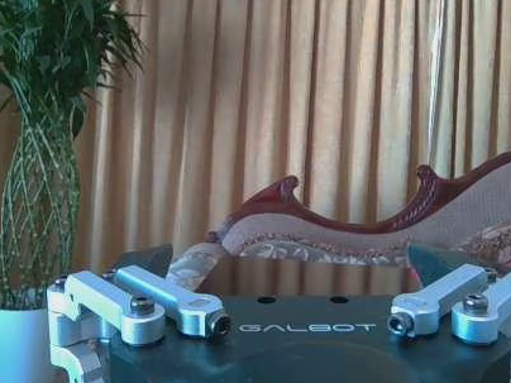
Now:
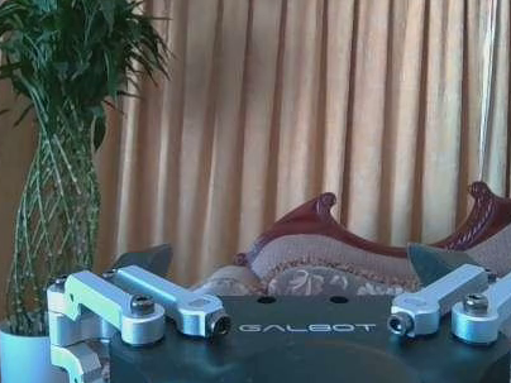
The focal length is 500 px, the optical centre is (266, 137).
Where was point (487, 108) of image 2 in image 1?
[435, 98]
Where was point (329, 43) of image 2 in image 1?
[292, 38]
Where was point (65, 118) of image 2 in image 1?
[46, 108]
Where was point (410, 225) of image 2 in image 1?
[366, 205]
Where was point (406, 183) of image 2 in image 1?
[362, 167]
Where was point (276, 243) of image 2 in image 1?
[244, 221]
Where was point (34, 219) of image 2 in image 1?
[18, 202]
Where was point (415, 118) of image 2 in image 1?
[371, 107]
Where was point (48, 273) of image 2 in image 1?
[32, 253]
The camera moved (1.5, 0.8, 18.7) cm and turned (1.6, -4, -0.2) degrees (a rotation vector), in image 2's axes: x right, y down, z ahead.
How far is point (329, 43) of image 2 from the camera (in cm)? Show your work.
Match in image 1: (292, 38)
Lens distortion: small
With the camera's turn undone = (292, 38) rotated by (-1.6, 4, 0.2) degrees = (327, 52)
Parallax in y = 52 − 43 = 9 px, too small to triangulate
Estimated depth ≈ 247.8 cm
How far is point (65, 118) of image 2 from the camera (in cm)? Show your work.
Match in image 1: (46, 108)
Lens distortion: small
With the camera's turn undone = (46, 108) rotated by (-1.6, 4, 0.2) degrees = (87, 122)
Parallax in x = 87 − 65 = 22 px
Pixels from centre = 87 − 266 = -179 px
Depth = (focal length × move right − pixels from centre × move ahead) ÷ parallax = (500 × 1.5 − (-179) × 18.7) ÷ 22 = (750 − (-3347.3)) ÷ 22 = 4097.3 ÷ 22 = 186.2 cm
